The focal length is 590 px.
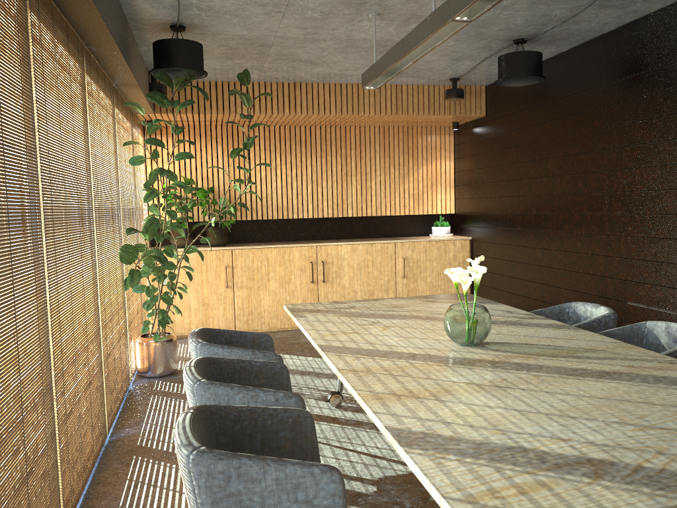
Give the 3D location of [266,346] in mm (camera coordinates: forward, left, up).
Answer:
(4570, 564, -719)

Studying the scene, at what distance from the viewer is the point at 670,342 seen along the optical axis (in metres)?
4.02

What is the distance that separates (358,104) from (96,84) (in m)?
4.07

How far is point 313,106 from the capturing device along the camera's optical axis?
800 centimetres

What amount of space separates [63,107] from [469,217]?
265 inches

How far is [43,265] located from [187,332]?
5.43m

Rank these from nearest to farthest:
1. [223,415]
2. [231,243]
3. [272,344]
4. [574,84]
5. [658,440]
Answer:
[658,440]
[223,415]
[272,344]
[574,84]
[231,243]

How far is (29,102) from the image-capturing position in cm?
296

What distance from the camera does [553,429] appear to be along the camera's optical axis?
7.39 feet

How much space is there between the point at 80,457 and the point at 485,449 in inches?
108

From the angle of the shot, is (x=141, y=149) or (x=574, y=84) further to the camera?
(x=141, y=149)

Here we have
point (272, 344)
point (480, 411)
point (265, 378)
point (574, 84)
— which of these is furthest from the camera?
point (574, 84)

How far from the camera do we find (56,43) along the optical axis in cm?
358

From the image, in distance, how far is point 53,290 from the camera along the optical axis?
326 cm

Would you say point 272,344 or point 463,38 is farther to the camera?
point 463,38

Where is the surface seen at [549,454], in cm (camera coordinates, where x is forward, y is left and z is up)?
(203, -73, -70)

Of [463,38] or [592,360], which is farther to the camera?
[463,38]

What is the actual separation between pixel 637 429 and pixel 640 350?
1.31 metres

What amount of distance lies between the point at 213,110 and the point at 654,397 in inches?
254

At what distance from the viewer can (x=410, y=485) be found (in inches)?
149

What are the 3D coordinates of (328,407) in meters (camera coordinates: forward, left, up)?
(5.31, 0.09, -1.38)

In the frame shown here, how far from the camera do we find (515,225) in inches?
310

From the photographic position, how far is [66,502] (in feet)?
10.9
